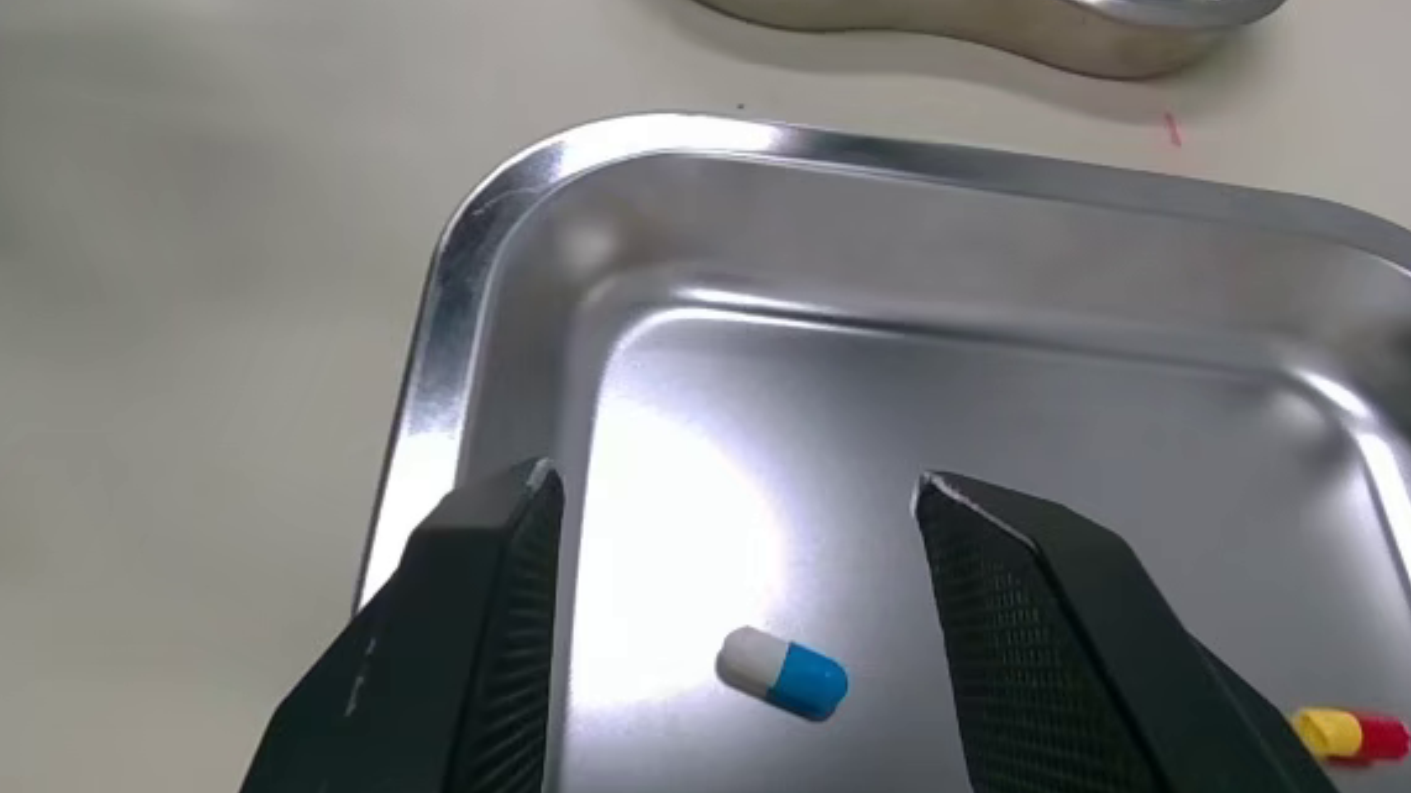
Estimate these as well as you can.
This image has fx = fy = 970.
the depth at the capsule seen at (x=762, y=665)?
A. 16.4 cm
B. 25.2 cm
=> A.
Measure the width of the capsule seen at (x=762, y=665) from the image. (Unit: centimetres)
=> 1.0 cm
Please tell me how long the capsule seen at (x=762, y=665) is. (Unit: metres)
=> 0.021 m
